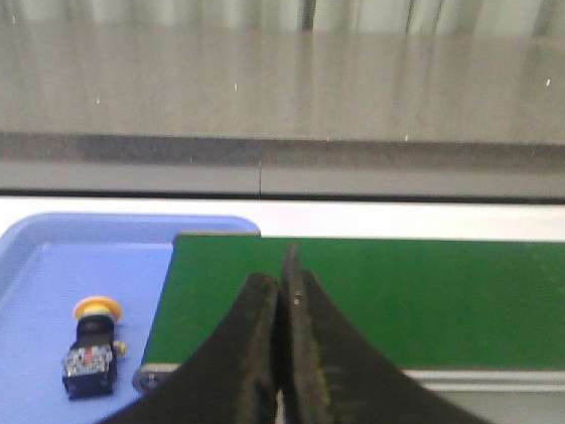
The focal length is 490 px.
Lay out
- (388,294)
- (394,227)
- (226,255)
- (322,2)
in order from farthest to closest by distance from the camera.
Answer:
1. (322,2)
2. (394,227)
3. (226,255)
4. (388,294)

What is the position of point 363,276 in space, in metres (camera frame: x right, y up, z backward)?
(0.068, -0.054, -0.418)

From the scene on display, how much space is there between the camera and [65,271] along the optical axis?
50.8 centimetres

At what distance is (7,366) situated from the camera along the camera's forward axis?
1.339 feet

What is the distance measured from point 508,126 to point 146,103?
479 millimetres

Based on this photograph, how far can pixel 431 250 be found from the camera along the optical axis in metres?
0.452

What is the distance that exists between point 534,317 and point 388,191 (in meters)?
0.287

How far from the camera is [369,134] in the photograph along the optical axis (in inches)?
23.94

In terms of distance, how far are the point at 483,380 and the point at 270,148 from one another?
353 millimetres

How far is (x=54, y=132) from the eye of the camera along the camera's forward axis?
579 mm

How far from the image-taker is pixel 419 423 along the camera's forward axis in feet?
0.207

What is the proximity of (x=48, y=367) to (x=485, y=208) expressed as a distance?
521mm

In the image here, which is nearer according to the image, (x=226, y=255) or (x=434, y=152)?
(x=226, y=255)

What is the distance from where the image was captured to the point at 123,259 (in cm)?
52.6

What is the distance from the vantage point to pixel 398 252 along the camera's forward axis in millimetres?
447

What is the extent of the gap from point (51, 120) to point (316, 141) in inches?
12.86

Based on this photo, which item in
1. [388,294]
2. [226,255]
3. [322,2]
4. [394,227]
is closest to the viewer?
[388,294]

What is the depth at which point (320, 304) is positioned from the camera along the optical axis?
0.098 meters

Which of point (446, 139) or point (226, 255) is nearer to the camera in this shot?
point (226, 255)

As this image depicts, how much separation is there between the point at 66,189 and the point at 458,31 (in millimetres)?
979

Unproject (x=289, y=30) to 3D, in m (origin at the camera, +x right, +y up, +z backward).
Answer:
(0.016, 0.423, -1.139)

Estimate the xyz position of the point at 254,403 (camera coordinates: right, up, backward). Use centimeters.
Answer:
(-0.4, -2.7, -7.2)

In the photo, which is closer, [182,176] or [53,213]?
[53,213]
